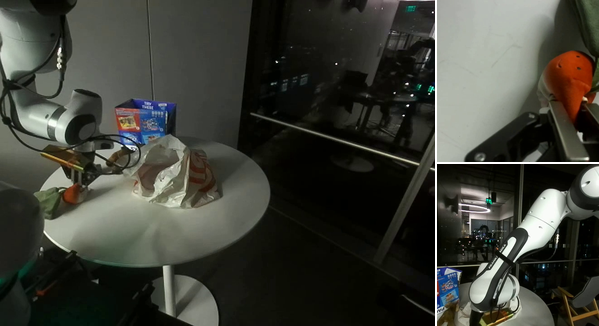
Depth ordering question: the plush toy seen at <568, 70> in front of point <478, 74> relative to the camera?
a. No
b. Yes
b. Yes
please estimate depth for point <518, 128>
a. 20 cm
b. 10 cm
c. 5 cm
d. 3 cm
b. 10 cm
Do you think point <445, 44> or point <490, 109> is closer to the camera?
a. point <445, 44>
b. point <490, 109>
a. point <445, 44>
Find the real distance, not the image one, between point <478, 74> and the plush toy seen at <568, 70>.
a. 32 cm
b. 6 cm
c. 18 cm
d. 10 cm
d. 10 cm
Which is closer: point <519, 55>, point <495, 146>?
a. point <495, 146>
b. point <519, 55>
a. point <495, 146>
